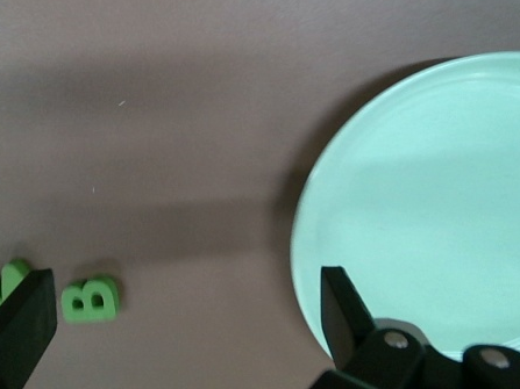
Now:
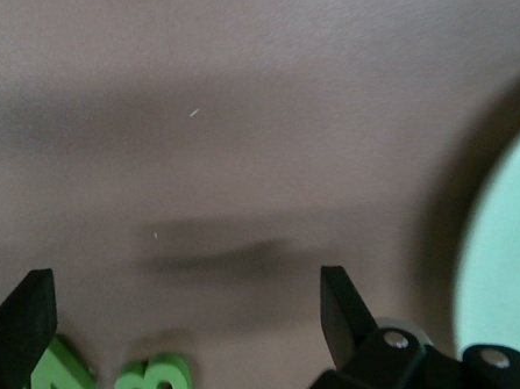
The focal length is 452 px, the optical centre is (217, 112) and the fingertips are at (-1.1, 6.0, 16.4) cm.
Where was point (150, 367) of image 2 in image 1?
[87, 283]
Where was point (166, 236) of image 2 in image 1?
[101, 191]
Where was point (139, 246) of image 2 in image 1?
[81, 197]
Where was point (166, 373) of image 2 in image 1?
[98, 288]
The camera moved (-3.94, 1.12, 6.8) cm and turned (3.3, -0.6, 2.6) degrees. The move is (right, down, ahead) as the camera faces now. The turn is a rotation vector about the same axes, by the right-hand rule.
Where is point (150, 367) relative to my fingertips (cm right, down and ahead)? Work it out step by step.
Match in image 1: (87, 283)
Lens distortion: small
Without the rotation = (87, 283) rotated by (-3.3, 0.6, -2.6) degrees = (98, 319)
Parallax in x = 98 − 150 = -52 px
Pixels from centre = 98 − 217 = -119 px
Depth = (focal length × move right − pixels from centre × move ahead) ÷ parallax = (452 × (-3.94) − (-119) × 6.8) ÷ (-52) = (-1780.88 − (-809.2)) ÷ (-52) = -971.68 ÷ (-52) = 18.7 cm
Right of the camera ≈ -2.8 cm
Down from the camera ≈ 10.7 cm
From the fingertips = (right, down, depth) − fingertips = (-2.8, 10.7, 18.7) − (-1.1, 6.0, 16.4) = (-1.7, 4.7, 2.3) cm
Is that point where the fingertips would close? no
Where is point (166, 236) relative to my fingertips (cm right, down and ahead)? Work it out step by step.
Match in image 1: (101, 191)
Lens distortion: small
Without the rotation = (101, 191) rotated by (-3.3, 0.6, -2.6) degrees = (109, 223)
Parallax in x = 109 − 166 = -57 px
Pixels from centre = 109 − 217 = -108 px
Depth = (focal length × move right − pixels from centre × move ahead) ÷ parallax = (452 × (-3.94) − (-108) × 6.8) ÷ (-57) = (-1780.88 − (-734.4)) ÷ (-57) = -1046.48 ÷ (-57) = 18.4 cm
Right of the camera = (x − centre x) × depth ÷ focal length = (166 − 217) × 18.4 ÷ 452 = -2.1 cm
Down from the camera = (y − centre y) × depth ÷ focal length = (236 − 112) × 18.4 ÷ 452 = 5.0 cm
From the fingertips = (right, down, depth) − fingertips = (-2.1, 5.0, 18.4) − (-1.1, 6.0, 16.4) = (-1.0, -1.0, 2.0) cm
Is that point where the fingertips would close? no
